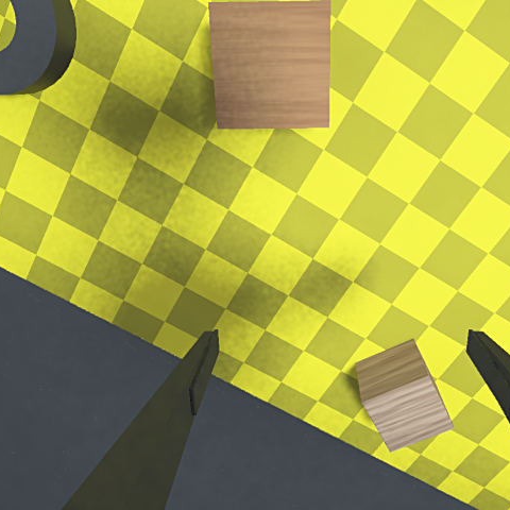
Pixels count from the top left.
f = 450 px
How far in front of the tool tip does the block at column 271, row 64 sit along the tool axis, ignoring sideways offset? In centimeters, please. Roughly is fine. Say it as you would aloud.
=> Seven centimetres.
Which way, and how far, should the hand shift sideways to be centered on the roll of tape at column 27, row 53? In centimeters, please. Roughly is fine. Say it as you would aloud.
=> Fourteen centimetres left.
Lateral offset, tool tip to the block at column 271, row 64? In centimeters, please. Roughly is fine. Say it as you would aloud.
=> Three centimetres left.
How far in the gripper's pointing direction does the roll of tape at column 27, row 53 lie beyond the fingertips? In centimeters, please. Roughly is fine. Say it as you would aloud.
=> Ten centimetres.
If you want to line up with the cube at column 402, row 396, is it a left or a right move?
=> Right.
